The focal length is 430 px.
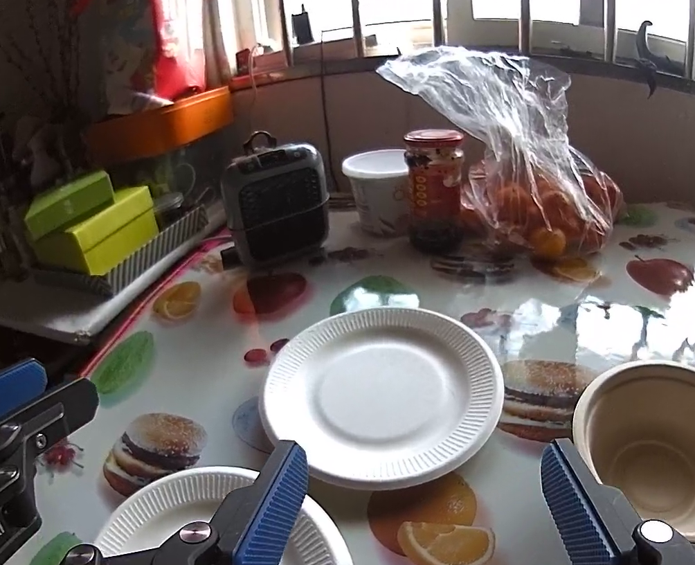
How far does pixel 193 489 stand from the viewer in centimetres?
24.0

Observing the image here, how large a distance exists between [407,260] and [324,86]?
424 millimetres

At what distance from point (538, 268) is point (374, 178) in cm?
21.3

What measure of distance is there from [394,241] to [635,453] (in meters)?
0.369

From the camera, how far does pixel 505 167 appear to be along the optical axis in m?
0.456

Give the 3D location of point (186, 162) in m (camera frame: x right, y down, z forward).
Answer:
(-0.292, -0.218, 0.710)

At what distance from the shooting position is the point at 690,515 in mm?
163

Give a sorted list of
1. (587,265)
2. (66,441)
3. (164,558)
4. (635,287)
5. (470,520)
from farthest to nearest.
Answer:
(587,265) → (635,287) → (66,441) → (470,520) → (164,558)

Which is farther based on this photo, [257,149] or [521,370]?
[257,149]

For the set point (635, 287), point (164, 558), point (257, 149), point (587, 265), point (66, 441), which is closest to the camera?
point (164, 558)

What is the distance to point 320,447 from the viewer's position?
261 millimetres

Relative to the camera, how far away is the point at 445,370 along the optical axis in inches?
12.36

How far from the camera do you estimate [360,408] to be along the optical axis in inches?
11.60

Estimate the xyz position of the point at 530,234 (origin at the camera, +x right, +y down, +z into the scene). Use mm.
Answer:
(197, -56, 434)

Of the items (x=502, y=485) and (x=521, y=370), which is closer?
(x=502, y=485)

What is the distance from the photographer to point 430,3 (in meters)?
0.591

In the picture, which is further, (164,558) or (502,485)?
(502,485)

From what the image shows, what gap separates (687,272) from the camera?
1.221 feet

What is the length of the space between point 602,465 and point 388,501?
0.443 ft

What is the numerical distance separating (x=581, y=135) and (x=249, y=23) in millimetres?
685

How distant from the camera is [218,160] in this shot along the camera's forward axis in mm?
791

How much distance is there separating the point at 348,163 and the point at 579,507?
19.80 inches

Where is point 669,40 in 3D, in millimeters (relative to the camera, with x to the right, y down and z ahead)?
(511, -443, 485)
